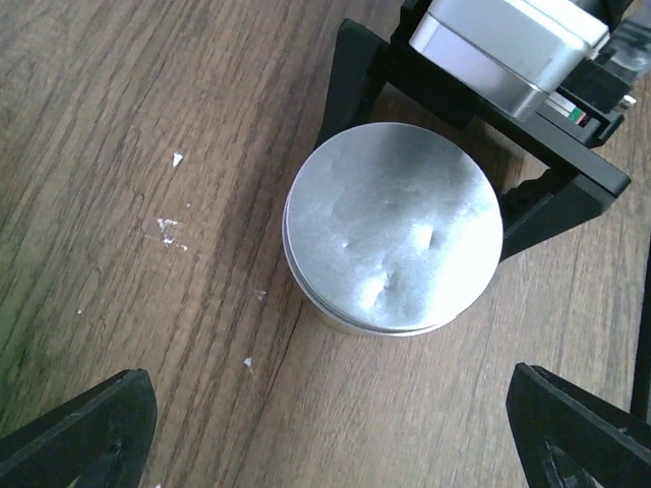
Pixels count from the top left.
[request] whats closer to the camera the surface at (98,310) or the surface at (301,283)
[reply] the surface at (301,283)
[request] In three-dimensional space, how far apart are the surface at (476,122) and the round tin at (394,229)?
[reply] 13.0 centimetres
[request] whether the round tin at (394,229) is farther from the viewer than the surface at (441,121)
True or false?
[reply] false
[request] I want to know how far the surface at (550,389) is from the camera.
[reply] 7.7 centimetres
[request] From the camera's point of view, is the surface at (467,106) or the surface at (476,122) farther away?
[reply] the surface at (476,122)
[request] Is the surface at (197,145) at less than 44 centimetres from the camera? True or false?
[reply] true
